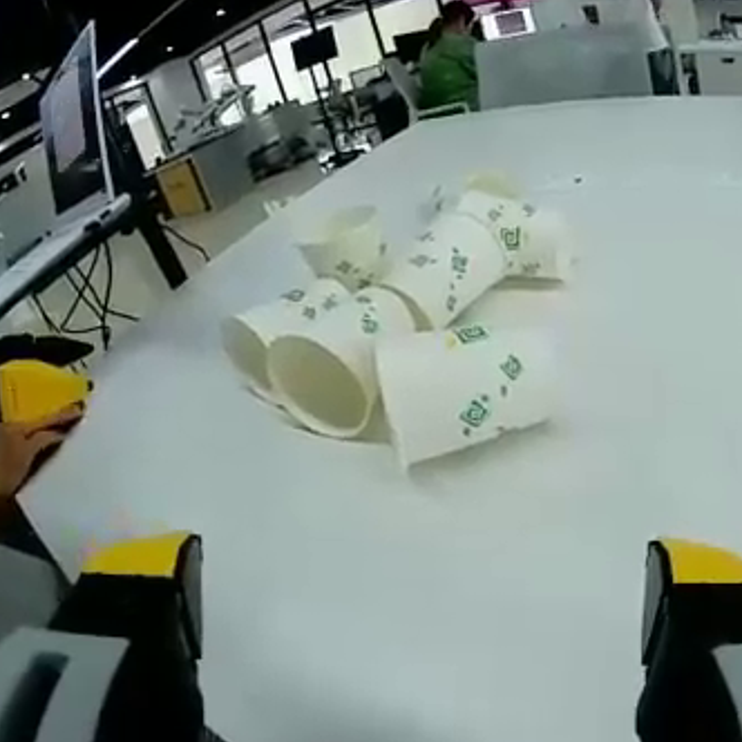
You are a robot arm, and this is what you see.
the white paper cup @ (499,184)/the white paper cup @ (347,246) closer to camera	The white paper cup @ (347,246)
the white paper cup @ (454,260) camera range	33 cm
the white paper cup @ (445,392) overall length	8 cm
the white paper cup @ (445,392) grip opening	6 cm
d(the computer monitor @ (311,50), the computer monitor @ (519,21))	202 cm
